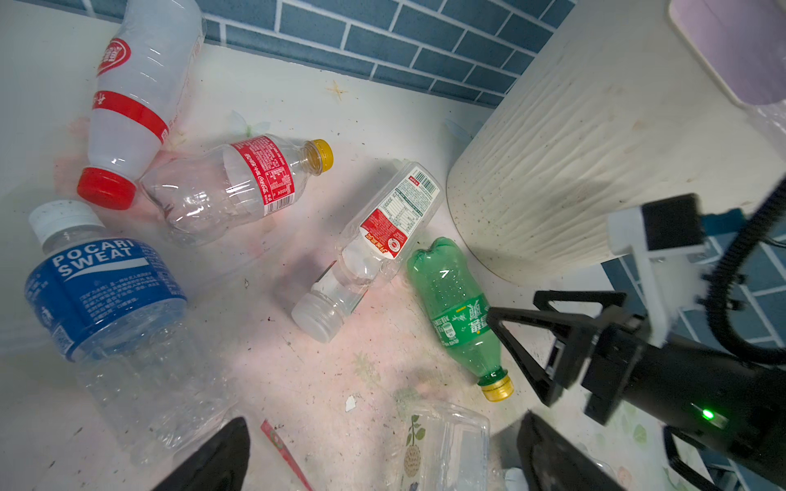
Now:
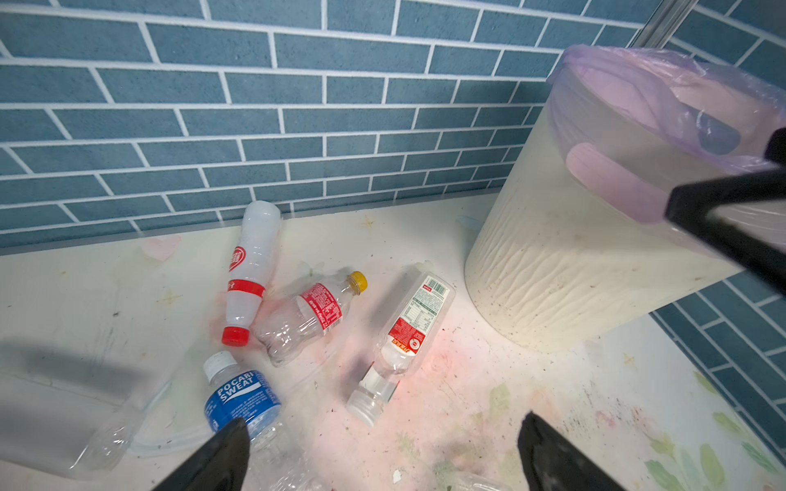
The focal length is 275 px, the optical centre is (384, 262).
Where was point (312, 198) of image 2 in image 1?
[257, 28]
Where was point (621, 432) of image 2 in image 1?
hidden
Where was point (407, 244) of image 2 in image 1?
[385, 134]
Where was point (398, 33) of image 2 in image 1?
out of view
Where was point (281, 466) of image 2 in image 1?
[182, 387]
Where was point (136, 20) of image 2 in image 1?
out of view
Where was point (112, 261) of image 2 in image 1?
out of view
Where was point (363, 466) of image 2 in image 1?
[308, 390]
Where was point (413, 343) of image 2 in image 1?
[392, 243]
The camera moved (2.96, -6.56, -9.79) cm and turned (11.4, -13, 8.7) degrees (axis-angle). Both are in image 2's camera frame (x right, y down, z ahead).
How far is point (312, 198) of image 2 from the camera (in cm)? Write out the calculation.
In image 1: (257, 28)
Lens distortion: small, but non-square pixels can throw off triangulation
Estimated depth ≈ 52.1 cm
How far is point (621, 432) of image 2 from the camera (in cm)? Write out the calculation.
In image 1: hidden, so can't triangulate
Estimated depth ≈ 38.5 cm
